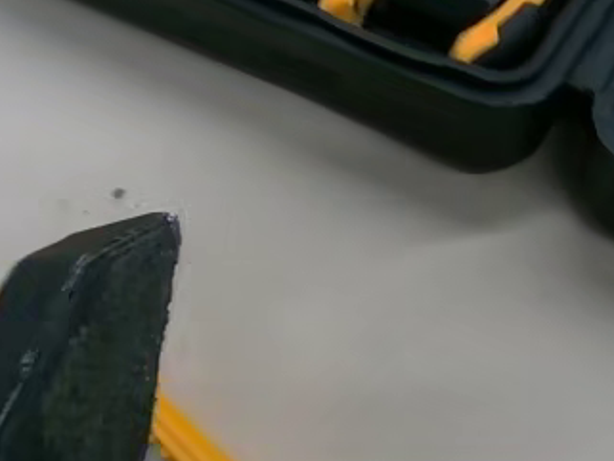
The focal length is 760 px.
What's the camera's distance to the spot at pixel [312, 142]?

about 0.201m

Is it more than 0.03m from the camera to the spot at pixel [64, 291]?

yes

Could you work out the distance between the spot at pixel [425, 448] and the spot at pixel [71, 270]?

about 0.101m

Roughly how far is the spot at pixel [64, 291] from the spot at pixel [312, 142] in the actual scene?

about 0.134m

Tell me the distance from the viewpoint to the spot at pixel [71, 270].

about 0.075m

